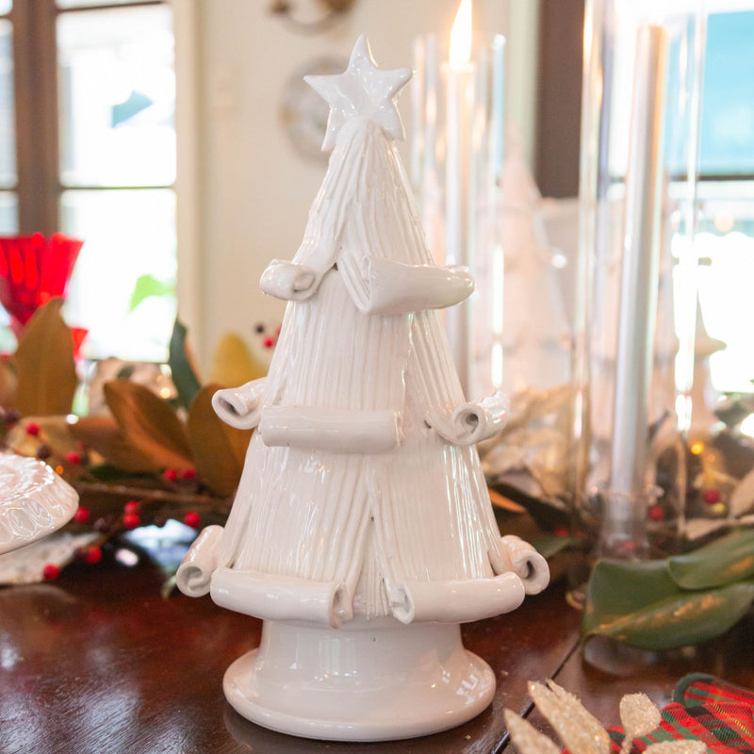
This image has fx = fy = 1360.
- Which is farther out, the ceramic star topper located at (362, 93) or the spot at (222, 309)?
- the spot at (222, 309)
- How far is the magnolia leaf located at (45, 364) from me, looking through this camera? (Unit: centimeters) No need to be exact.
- 105 centimeters
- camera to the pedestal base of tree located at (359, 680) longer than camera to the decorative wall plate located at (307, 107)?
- no
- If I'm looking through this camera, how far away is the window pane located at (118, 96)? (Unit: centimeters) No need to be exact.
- 307 centimeters
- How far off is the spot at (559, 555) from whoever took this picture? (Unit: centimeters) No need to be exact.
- 95 centimeters
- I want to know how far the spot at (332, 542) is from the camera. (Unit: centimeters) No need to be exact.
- 73 centimeters
